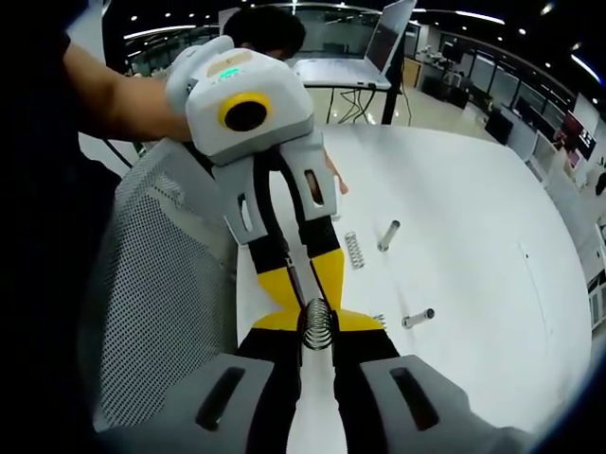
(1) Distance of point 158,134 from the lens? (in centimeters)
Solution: Around 18.1 centimeters
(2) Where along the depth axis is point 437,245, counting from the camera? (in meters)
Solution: Around 0.280 meters
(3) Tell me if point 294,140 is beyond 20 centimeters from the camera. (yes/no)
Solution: No
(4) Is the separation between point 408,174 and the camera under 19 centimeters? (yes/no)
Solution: No
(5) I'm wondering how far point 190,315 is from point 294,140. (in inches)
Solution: Around 8.8 inches
